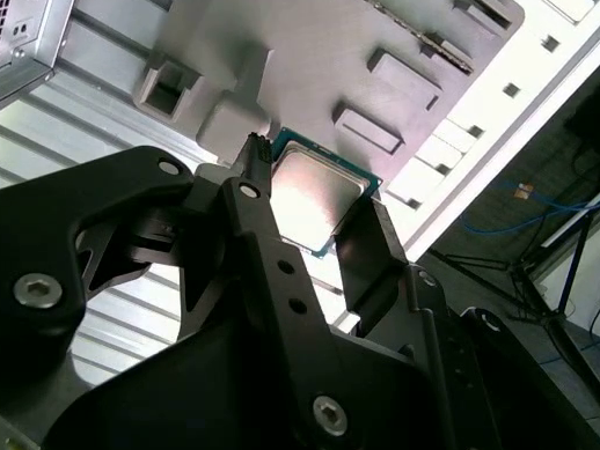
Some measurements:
Prompt: Give me the range from the camera to the cpu seen at (316,192). Give it in cm.
Response: 16 cm

Prompt: Which is closer to where the photo was taken from, the spot at pixel (227,236) or the grey moulded tray seen at (349,28)?
Response: the spot at pixel (227,236)

Prompt: Judging by depth only, is the spot at pixel (533,201) nearer to the viewer than the spot at pixel (356,241)? (Y/N)
Response: N

Prompt: Which is closer: the spot at pixel (14,58), the spot at pixel (74,127)?
Response: the spot at pixel (14,58)

